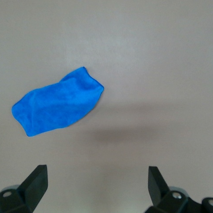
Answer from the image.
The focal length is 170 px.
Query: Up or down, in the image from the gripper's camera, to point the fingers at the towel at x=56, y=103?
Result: up
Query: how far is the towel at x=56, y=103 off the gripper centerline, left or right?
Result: left by 0.153 metres
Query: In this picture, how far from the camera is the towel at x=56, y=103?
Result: 0.529 metres
